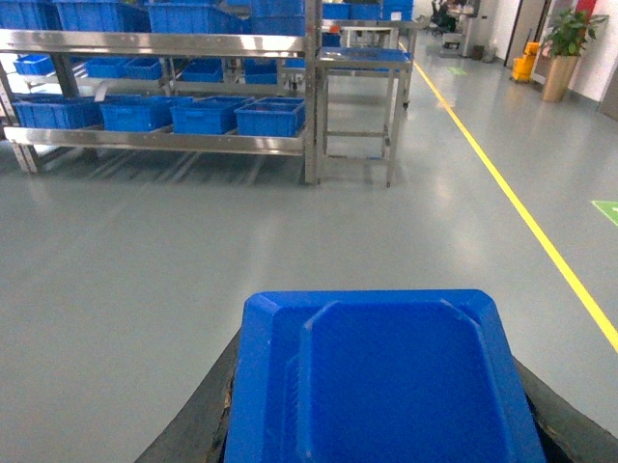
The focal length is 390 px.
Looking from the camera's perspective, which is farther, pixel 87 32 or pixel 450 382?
pixel 87 32

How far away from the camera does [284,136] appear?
227.5 cm

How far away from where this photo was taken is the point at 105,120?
92.46 inches

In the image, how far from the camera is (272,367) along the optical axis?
0.065 m

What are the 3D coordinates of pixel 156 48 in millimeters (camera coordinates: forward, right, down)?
(2052, -859, -1027)

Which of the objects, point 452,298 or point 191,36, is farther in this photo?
point 191,36

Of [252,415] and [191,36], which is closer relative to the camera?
[252,415]

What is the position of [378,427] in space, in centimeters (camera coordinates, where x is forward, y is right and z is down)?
(6.2, 0.9, 3.0)

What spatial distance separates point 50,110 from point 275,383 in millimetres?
2834

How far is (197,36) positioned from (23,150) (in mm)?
1457

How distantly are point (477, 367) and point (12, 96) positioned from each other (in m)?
3.126

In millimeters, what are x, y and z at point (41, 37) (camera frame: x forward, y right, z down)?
(2057, -1473, -1090)

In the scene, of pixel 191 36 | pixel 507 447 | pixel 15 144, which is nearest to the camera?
pixel 507 447

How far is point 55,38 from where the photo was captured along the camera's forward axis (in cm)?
205.4

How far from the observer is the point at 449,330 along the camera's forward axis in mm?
67

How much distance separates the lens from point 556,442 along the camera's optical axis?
0.062 meters

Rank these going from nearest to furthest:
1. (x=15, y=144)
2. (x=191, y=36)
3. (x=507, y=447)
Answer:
(x=507, y=447)
(x=191, y=36)
(x=15, y=144)

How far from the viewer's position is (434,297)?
70mm

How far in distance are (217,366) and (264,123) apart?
2.306m

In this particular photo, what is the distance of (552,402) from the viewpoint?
71 millimetres

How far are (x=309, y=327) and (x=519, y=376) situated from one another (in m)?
0.041

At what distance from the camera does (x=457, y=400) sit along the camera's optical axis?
0.063 metres

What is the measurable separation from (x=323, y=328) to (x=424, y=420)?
0.071ft
